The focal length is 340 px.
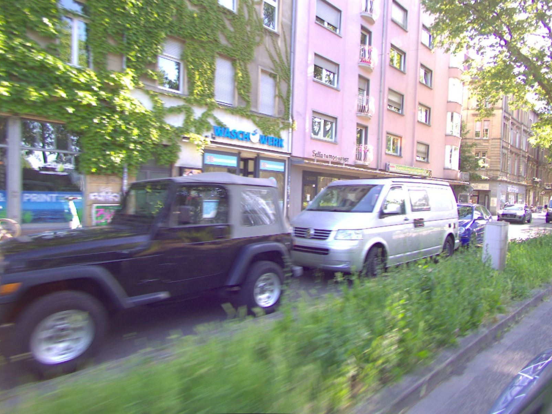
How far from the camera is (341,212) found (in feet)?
21.4

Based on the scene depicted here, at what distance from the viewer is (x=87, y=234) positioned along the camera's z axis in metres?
3.34

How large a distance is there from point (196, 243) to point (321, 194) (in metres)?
4.38

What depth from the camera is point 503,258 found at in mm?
6719

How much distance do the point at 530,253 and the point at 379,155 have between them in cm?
1481

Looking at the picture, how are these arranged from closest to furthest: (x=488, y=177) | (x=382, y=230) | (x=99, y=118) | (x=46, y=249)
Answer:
(x=46, y=249) < (x=382, y=230) < (x=99, y=118) < (x=488, y=177)

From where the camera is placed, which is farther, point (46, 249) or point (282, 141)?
point (282, 141)

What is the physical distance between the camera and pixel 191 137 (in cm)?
1240

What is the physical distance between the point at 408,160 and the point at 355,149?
690 cm

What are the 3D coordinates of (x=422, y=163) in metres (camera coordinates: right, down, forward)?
(11.05, -3.19, 26.71)

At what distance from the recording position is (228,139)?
1400 cm

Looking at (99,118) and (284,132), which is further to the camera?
(284,132)

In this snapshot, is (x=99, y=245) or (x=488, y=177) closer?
(x=99, y=245)

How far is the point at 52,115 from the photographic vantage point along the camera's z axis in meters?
9.37

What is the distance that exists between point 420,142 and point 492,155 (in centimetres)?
2142

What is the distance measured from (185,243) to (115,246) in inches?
28.8

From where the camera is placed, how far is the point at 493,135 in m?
42.2

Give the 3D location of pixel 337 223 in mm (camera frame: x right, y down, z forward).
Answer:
(1086, 276, 6193)

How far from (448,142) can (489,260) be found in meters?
27.1

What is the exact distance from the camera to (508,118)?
4335cm

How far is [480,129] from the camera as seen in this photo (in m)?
42.6

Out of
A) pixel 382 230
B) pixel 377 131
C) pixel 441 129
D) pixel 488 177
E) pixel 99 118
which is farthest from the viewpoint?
pixel 488 177

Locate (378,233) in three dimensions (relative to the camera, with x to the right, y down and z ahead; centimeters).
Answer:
(183, 45, 630)
